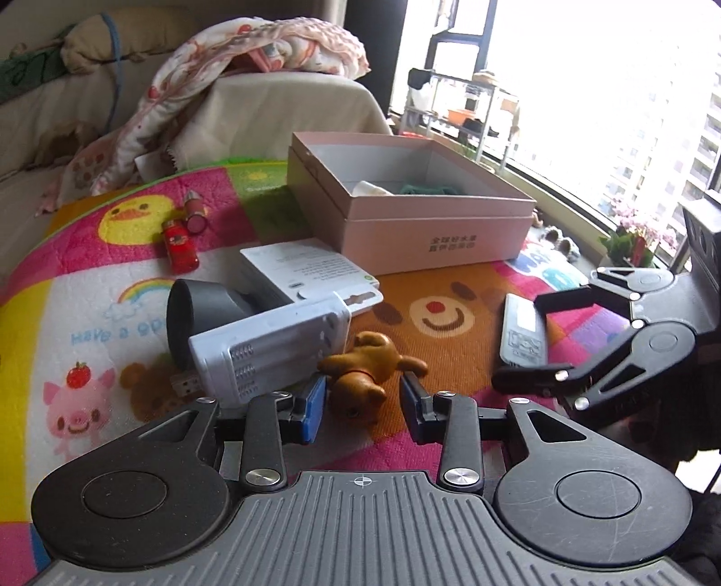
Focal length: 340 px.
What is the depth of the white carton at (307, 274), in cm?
22.1
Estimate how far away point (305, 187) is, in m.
0.32
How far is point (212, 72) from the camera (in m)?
0.39
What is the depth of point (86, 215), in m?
0.28
